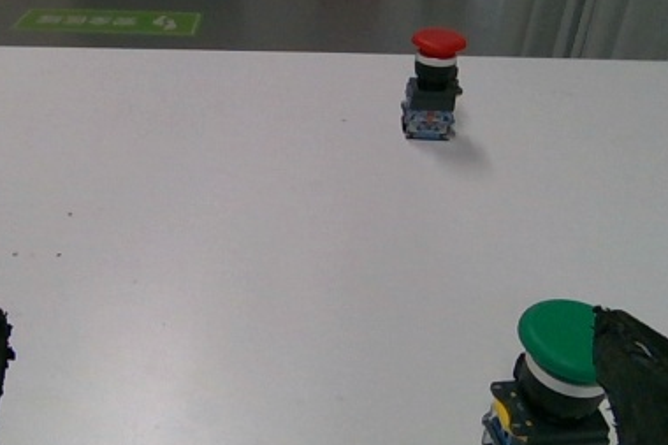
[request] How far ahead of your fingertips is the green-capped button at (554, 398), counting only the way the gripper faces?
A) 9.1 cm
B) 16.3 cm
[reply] A
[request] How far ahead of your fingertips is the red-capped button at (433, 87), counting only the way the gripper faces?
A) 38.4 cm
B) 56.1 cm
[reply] A
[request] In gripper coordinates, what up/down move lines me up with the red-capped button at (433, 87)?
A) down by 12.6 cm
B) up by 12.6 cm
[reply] A
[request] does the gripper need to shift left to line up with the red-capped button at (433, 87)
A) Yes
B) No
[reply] B
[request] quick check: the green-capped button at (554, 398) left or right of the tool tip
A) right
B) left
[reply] A
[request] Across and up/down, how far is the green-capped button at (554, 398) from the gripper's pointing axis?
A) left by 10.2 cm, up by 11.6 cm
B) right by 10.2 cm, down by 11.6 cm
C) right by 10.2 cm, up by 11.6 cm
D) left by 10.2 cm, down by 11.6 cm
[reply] B
